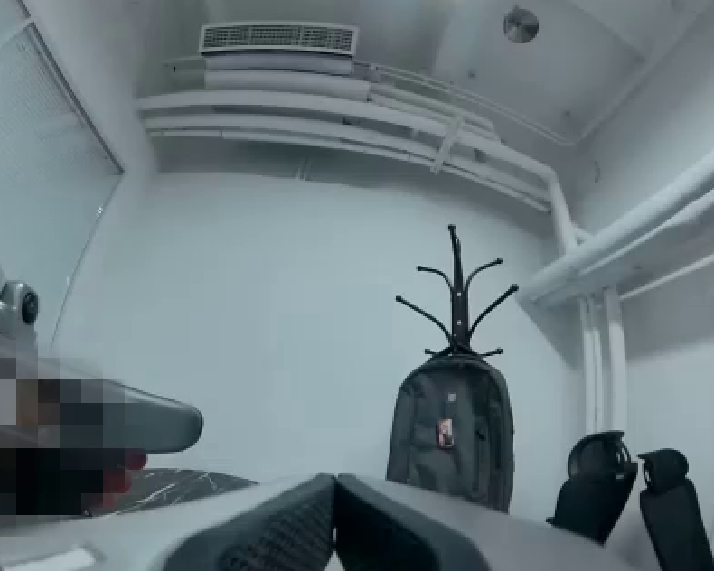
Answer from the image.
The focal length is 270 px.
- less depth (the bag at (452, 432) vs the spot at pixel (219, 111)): the bag at (452, 432)
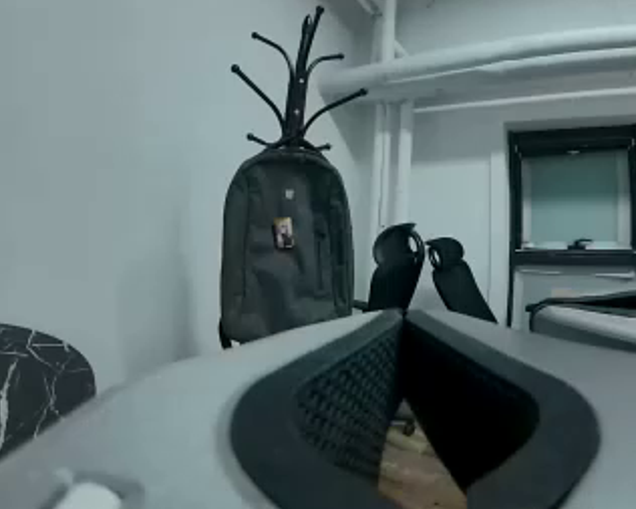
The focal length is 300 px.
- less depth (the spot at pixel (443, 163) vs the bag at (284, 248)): the bag at (284, 248)
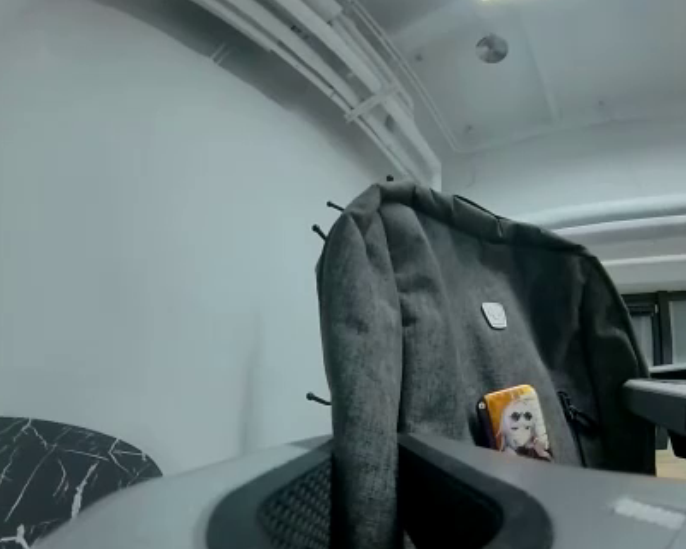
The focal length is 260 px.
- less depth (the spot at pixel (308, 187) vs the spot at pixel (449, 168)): the spot at pixel (308, 187)
